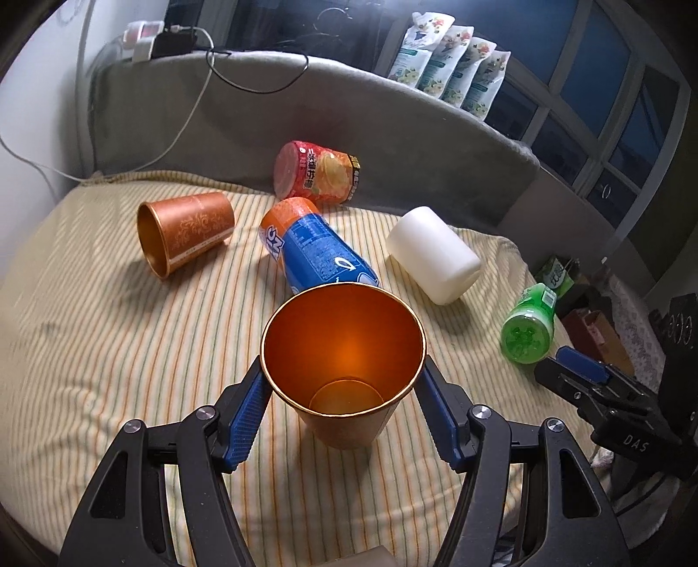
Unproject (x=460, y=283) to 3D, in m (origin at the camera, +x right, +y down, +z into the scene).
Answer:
(0.117, -0.007, 0.252)

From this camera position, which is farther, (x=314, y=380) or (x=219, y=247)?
(x=219, y=247)

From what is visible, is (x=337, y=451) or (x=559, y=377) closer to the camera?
(x=559, y=377)

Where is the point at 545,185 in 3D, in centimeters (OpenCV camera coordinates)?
(45.2, -23.6, 44.2)

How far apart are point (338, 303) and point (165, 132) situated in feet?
1.283

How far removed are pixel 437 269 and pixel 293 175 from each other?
0.652 ft

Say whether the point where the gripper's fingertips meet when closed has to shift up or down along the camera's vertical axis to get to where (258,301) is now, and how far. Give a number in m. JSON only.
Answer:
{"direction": "up", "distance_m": 0.025}

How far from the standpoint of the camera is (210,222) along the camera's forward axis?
0.715ft

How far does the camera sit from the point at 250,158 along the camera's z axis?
1.147ft

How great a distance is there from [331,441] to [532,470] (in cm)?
10.7

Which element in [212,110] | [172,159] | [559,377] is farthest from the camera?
[172,159]

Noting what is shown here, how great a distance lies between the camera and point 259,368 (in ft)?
0.341

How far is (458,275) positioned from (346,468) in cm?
19.9

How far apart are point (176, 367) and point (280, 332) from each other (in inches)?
4.35

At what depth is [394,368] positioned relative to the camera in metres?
0.140

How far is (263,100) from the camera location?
11.50 inches

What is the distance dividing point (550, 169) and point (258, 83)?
176.5cm

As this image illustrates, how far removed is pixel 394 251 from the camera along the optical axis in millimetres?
297

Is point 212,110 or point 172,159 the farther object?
point 172,159

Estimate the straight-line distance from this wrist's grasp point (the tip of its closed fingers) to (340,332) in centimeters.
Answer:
2.4

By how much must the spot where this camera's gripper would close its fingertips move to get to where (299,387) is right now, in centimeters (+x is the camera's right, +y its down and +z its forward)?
(-2.4, 1.9, 0.9)

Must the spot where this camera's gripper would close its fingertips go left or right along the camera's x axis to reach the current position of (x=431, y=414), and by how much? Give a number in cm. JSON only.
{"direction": "right", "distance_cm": 3.3}

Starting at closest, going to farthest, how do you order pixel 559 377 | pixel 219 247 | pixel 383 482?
1. pixel 559 377
2. pixel 383 482
3. pixel 219 247

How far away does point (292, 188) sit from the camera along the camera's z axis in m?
0.308

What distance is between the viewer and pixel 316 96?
302mm

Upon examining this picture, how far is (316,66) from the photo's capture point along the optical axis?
0.891 feet

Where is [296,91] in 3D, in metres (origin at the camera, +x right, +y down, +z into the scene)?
(-0.065, -0.274, 0.293)
